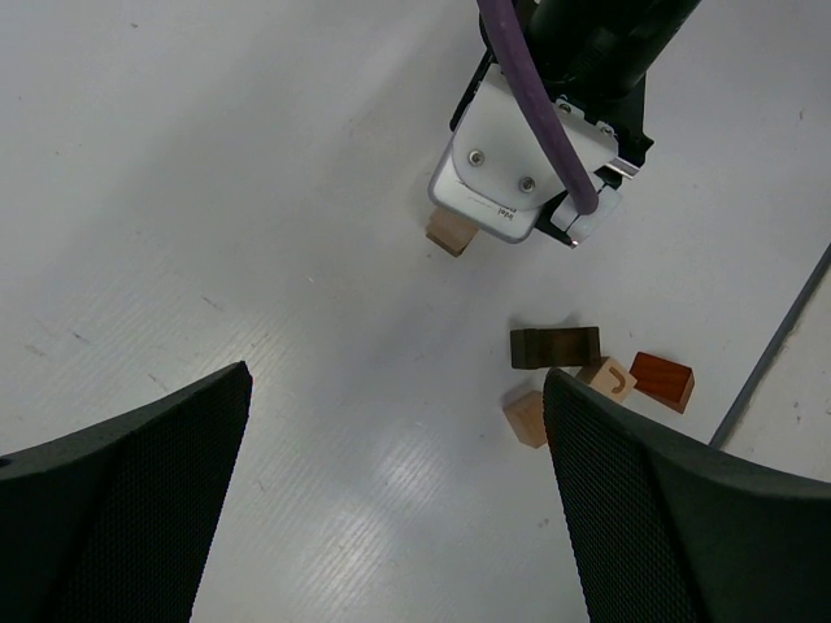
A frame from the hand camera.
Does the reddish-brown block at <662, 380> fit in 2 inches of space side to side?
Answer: yes
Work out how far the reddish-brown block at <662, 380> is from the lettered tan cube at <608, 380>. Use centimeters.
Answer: The distance is about 5.6 centimeters.
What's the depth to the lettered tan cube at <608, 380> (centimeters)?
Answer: 37.6 centimeters or so.
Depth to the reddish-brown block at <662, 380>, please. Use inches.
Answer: It's roughly 15.6 inches from the lens.
